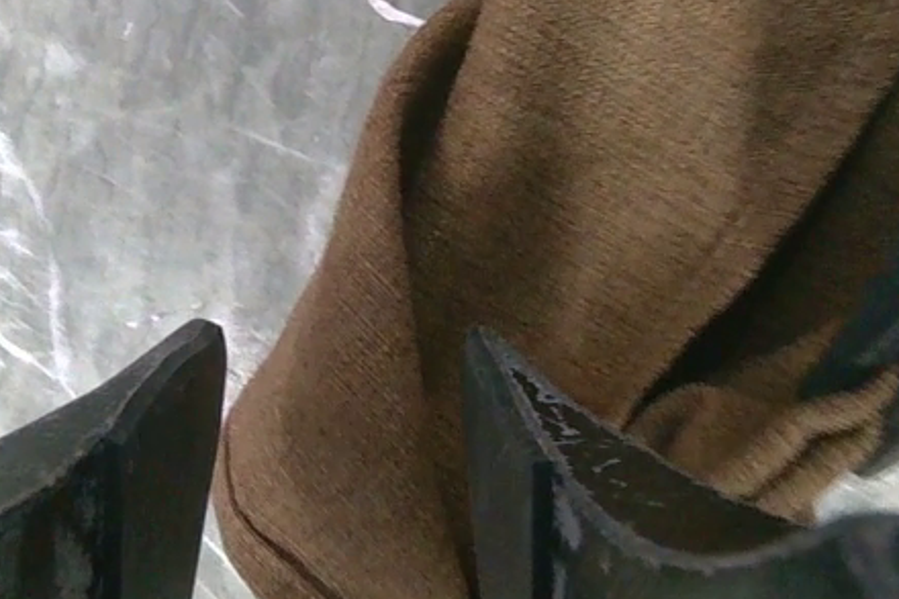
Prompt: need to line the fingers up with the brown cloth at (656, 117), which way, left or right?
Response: Right.

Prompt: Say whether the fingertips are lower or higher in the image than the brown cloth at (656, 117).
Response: Lower.

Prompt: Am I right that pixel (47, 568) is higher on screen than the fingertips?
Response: No.

